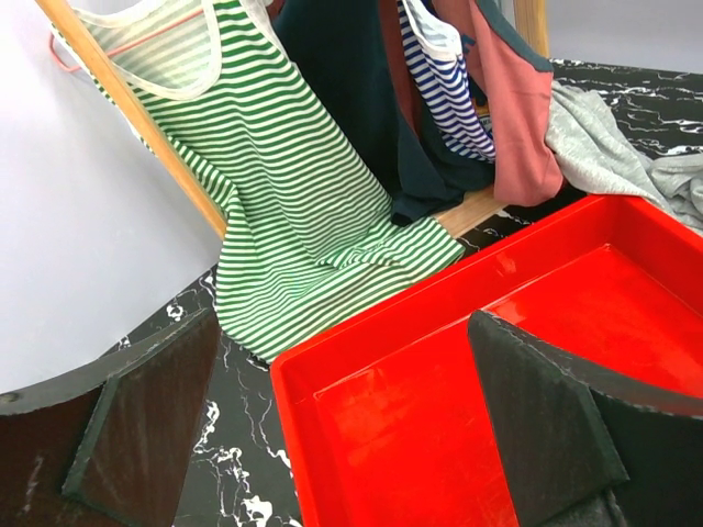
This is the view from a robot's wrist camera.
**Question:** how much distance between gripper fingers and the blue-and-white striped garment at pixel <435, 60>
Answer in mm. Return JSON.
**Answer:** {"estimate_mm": 308}

